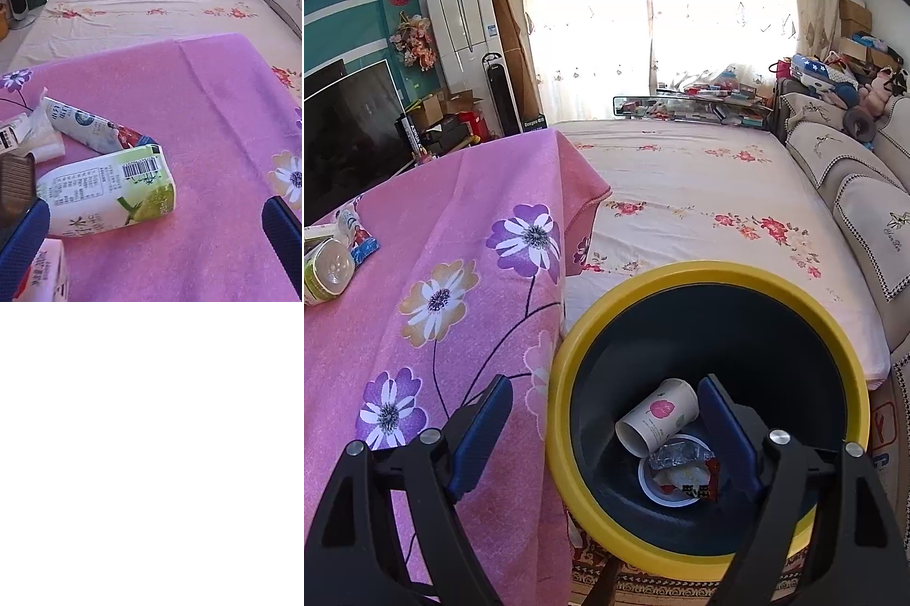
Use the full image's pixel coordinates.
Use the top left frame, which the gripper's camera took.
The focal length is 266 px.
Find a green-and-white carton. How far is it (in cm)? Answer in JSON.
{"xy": [112, 193], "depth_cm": 18.3}
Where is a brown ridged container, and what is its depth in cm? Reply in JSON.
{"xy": [9, 189], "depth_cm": 17.3}
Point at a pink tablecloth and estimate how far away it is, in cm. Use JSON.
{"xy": [196, 296], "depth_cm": 17.5}
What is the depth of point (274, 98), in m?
0.310
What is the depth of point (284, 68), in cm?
125.1
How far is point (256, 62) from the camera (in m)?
0.347
